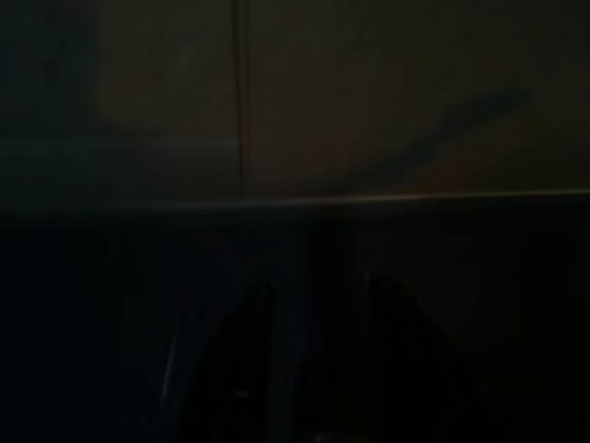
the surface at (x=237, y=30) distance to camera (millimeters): 239
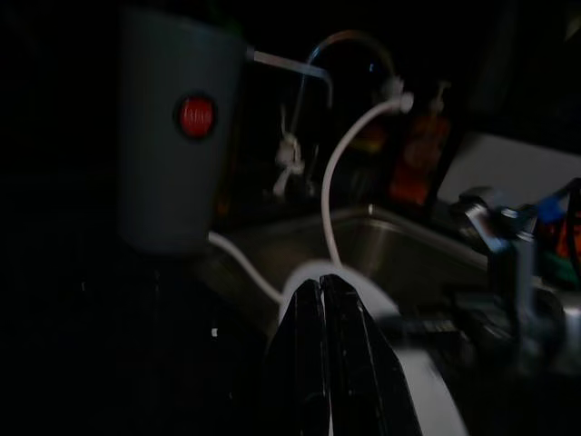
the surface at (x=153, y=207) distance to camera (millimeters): 375
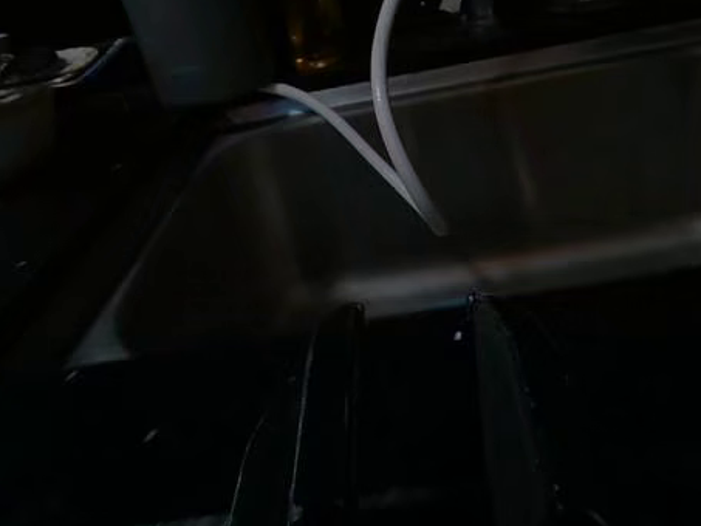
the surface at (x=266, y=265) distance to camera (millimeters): 531
